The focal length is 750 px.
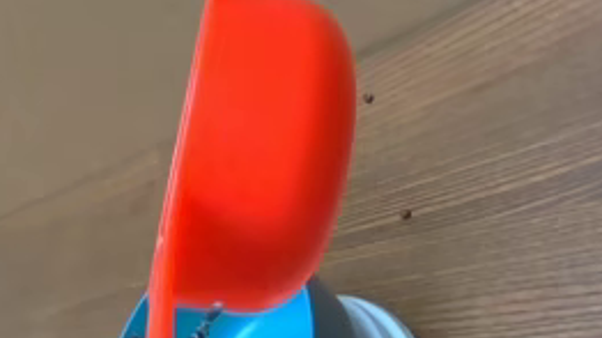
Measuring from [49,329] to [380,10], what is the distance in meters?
0.453

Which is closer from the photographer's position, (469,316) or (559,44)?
(469,316)

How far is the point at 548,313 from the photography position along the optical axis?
379 mm

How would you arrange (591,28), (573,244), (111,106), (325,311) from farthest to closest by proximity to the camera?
(111,106)
(591,28)
(573,244)
(325,311)

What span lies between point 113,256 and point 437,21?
1.230ft

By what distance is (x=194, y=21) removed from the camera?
1.933 feet

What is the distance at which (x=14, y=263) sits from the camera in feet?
2.904

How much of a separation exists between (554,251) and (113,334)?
39.2 cm

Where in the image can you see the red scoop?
(258, 139)

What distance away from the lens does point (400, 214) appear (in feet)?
1.561

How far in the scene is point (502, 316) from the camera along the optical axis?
39.6cm

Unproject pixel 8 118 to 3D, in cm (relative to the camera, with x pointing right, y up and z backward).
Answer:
(-31.4, 5.3, -76.2)

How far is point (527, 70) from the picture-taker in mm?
462

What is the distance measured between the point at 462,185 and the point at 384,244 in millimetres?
60

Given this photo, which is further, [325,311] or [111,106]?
[111,106]

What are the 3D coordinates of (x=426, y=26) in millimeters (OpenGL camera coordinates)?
(87, 102, -547)

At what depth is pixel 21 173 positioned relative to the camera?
870 mm

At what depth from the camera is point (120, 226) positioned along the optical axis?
0.731 m
